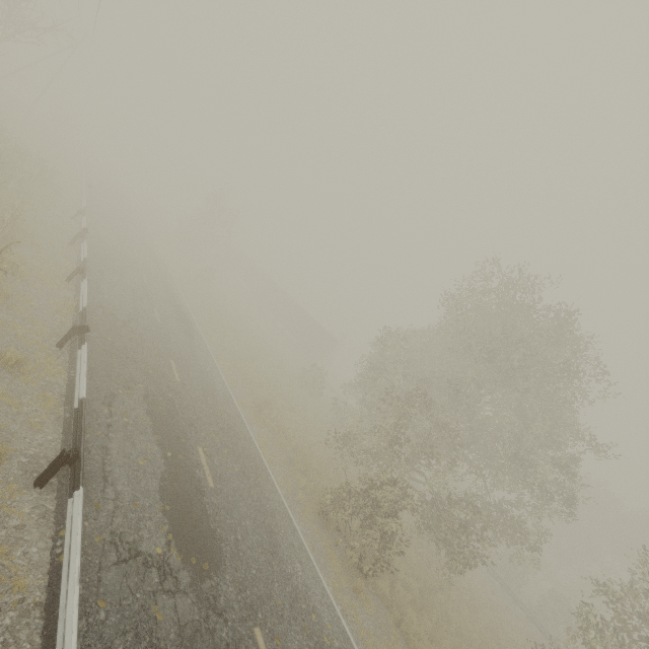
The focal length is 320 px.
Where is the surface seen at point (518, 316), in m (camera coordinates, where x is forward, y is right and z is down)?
(15.82, 9.47, -0.37)

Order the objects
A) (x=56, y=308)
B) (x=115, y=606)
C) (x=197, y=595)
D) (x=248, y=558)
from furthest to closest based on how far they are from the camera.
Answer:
(x=56, y=308) > (x=248, y=558) > (x=197, y=595) > (x=115, y=606)

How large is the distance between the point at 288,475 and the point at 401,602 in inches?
247

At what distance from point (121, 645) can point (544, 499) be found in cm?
1678

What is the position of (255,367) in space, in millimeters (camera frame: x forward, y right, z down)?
(23797, -5094, 3161)

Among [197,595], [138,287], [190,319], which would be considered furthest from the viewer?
[190,319]

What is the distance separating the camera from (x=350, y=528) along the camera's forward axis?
42.5 feet

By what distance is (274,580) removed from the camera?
8.27 meters

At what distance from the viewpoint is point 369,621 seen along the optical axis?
10305 mm

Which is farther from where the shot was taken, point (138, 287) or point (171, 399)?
point (138, 287)

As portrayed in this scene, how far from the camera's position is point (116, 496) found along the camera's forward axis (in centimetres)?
694

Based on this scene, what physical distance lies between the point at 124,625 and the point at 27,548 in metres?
1.99

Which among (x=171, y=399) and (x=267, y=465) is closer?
(x=171, y=399)

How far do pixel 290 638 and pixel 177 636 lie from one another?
2896 mm

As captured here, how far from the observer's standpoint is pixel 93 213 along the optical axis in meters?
24.8

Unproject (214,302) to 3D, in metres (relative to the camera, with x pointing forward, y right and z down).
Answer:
(32.72, -11.09, -2.20)

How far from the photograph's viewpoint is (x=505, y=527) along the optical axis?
17.8m

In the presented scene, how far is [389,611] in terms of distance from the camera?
11.8 metres

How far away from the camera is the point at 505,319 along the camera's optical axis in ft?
56.9

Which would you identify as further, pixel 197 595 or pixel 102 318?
pixel 102 318

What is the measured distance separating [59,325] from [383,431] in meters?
13.2
